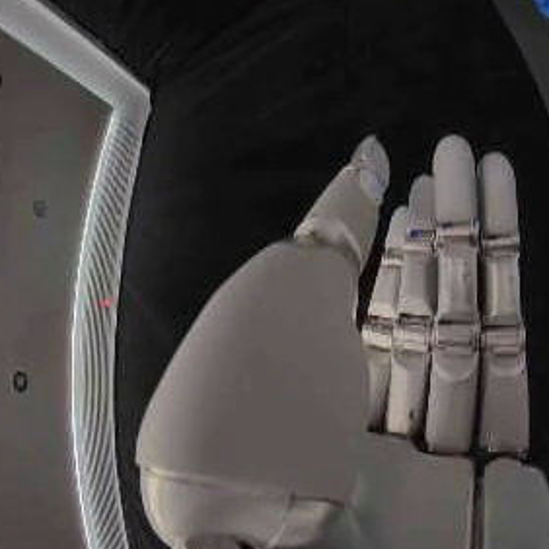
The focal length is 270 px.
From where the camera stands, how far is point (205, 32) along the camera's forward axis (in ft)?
4.15

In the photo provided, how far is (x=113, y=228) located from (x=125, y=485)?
0.92m

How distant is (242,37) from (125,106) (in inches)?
30.72

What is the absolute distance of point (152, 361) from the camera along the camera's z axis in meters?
0.95

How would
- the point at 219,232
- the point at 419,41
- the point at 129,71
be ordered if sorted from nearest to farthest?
1. the point at 419,41
2. the point at 219,232
3. the point at 129,71

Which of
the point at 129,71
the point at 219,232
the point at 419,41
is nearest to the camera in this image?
the point at 419,41

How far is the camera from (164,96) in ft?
4.69

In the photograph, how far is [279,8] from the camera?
99.2cm

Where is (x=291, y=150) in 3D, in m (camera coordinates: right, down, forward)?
(0.044, -0.305, 0.789)

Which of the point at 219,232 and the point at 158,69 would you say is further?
the point at 158,69

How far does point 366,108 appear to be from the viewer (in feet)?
2.16

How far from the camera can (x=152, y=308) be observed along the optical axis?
39.94 inches

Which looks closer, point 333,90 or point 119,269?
point 333,90

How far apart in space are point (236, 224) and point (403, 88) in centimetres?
59.9

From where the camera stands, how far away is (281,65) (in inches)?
35.29

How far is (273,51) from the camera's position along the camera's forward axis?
0.94 meters

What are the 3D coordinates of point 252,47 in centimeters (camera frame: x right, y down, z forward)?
(-13.6, -79.9, 103.1)

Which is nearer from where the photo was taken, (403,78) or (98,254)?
(403,78)

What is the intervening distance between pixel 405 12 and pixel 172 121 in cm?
114.6

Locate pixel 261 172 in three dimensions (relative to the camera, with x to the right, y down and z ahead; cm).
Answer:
(-4.6, -26.2, 84.0)

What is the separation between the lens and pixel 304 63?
829 mm

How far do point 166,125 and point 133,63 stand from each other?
51.0cm

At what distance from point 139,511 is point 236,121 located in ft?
4.20
